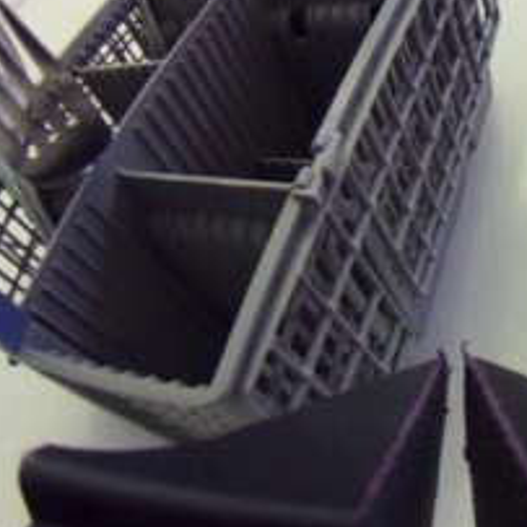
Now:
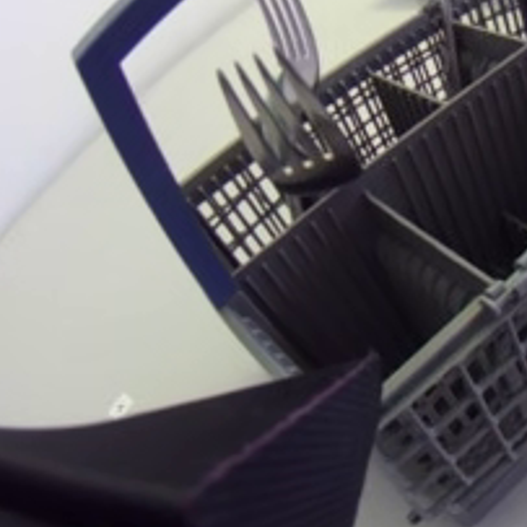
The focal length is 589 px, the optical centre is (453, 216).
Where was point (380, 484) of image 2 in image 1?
hidden
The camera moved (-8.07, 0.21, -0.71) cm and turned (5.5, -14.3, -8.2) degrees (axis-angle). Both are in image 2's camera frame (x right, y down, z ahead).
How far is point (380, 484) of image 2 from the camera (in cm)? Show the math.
Same point in image 1: hidden, so can't triangulate
Estimated depth: about 24.2 cm
